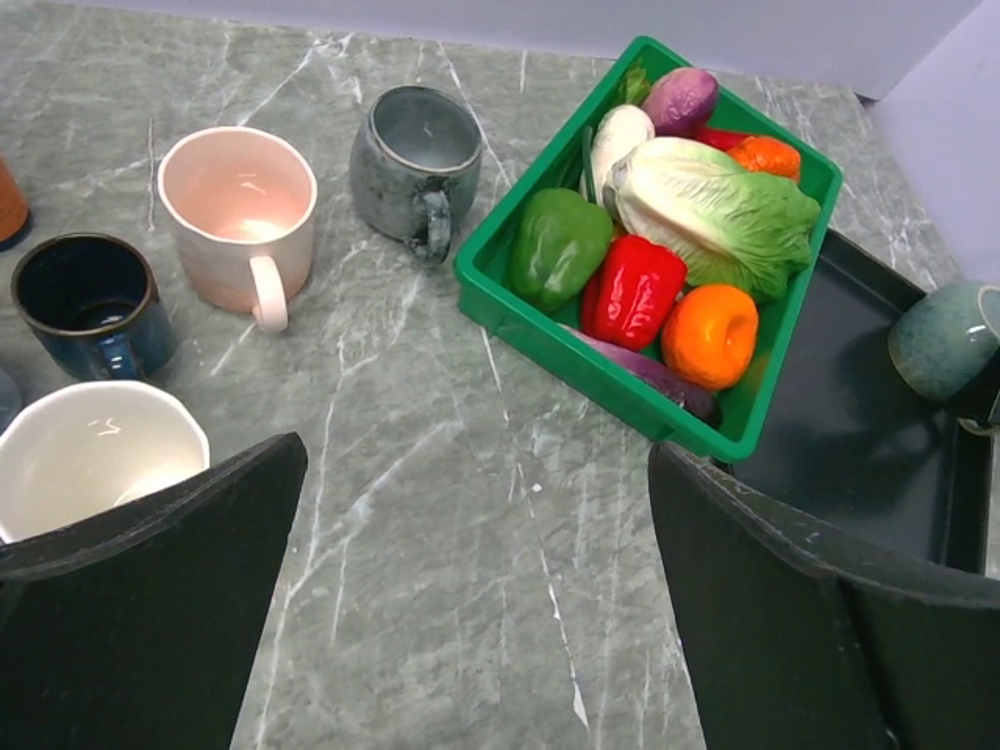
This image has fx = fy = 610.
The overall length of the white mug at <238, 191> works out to 0.12m.
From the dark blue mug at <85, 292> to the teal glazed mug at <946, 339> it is 0.67m.
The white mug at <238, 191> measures 0.08m across.
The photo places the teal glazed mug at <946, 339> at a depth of 0.54m.
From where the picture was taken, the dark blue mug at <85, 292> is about 0.35m away.
